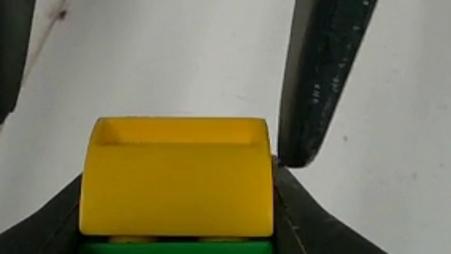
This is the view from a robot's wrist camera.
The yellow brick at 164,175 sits 10.6 cm from the camera.
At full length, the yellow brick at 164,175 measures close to 3.2 cm.
